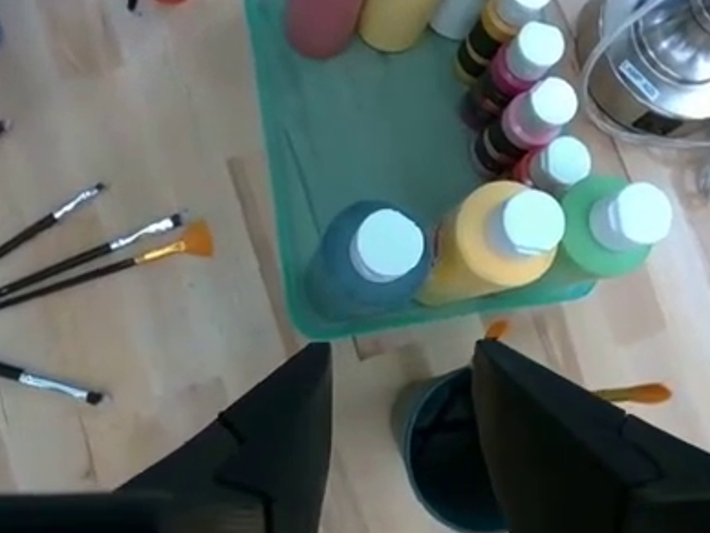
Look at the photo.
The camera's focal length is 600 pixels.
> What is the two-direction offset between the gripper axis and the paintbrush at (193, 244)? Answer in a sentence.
Move 0.119 m left and 0.065 m down.
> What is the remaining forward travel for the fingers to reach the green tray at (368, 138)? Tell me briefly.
Looks like 0.321 m.
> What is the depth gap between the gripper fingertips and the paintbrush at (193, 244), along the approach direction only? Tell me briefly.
Approximately 0.270 m.
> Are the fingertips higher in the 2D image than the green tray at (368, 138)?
No.
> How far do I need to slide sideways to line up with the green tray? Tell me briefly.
Roughly 0.005 m left for the green tray.
